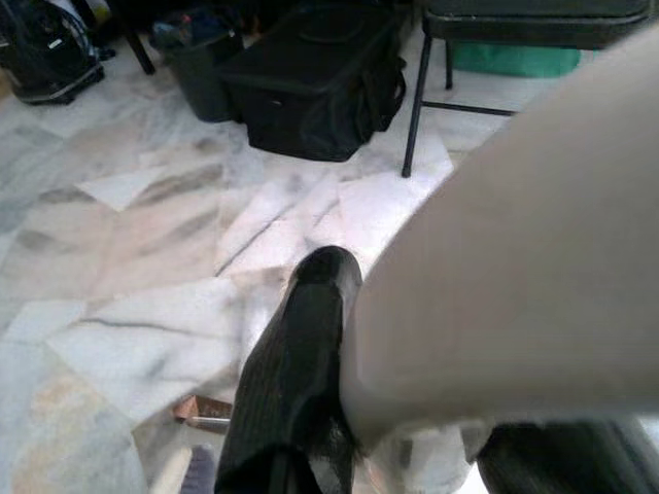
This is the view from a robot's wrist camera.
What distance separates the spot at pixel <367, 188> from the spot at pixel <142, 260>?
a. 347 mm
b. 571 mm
b
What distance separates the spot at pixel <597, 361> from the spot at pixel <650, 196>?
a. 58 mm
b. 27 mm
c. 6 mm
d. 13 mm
b
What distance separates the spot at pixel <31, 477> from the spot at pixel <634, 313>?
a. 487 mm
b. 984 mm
b
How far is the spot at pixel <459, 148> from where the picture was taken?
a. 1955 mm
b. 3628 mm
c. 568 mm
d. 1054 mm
d
